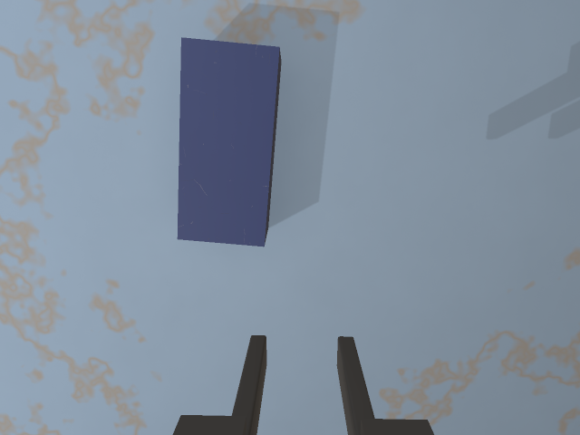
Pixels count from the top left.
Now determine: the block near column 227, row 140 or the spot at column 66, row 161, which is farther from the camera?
the spot at column 66, row 161
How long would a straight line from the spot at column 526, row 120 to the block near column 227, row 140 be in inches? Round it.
8 in
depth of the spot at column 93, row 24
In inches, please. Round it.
9 in
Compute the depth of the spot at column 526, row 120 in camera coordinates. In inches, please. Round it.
10 in
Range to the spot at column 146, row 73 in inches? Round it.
10 in
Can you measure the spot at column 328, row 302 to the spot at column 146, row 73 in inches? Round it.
8 in
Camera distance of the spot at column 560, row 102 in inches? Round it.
10 in
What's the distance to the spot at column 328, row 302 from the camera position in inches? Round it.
11 in
